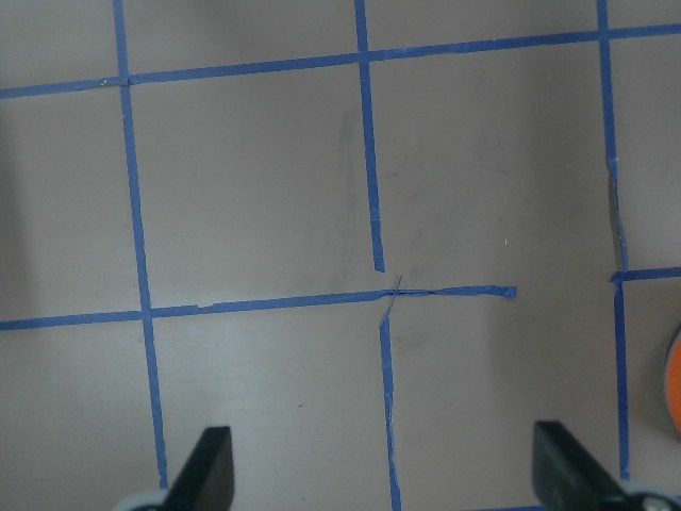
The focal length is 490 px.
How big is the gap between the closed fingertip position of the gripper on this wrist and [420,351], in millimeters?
353

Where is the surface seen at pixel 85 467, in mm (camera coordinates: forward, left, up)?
(523, 272, -224)

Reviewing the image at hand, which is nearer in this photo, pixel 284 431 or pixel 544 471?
pixel 544 471

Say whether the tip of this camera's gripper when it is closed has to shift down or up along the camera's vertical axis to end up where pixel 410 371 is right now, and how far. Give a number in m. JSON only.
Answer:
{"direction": "down", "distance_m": 0.059}

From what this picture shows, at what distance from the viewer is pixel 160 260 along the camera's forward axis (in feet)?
1.67

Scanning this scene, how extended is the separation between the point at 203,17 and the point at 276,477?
47.6cm

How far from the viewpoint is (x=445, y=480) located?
20.16 inches

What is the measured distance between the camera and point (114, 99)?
499 millimetres

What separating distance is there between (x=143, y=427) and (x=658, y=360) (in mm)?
535

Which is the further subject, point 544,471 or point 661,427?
point 661,427

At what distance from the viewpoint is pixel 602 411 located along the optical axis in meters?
0.50

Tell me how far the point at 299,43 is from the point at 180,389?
373 mm

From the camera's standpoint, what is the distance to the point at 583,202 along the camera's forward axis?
492 millimetres

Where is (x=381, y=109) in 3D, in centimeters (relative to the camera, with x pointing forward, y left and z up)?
(49.2, -3.9, 14.8)

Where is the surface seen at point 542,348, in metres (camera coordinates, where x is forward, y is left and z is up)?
(0.501, -0.203, -0.093)

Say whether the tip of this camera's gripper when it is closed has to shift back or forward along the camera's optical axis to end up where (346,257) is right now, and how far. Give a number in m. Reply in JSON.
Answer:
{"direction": "forward", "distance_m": 0.341}

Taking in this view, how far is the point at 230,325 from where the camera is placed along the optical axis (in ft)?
1.67

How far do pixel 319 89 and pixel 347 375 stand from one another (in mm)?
290

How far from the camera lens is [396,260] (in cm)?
50.0

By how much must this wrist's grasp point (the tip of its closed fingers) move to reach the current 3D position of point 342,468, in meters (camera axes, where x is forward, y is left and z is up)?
(0.354, 0.012, -0.163)

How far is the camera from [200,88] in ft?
1.63

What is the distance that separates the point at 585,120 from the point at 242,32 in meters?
0.35

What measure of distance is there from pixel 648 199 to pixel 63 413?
0.64 metres

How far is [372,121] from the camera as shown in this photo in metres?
0.49
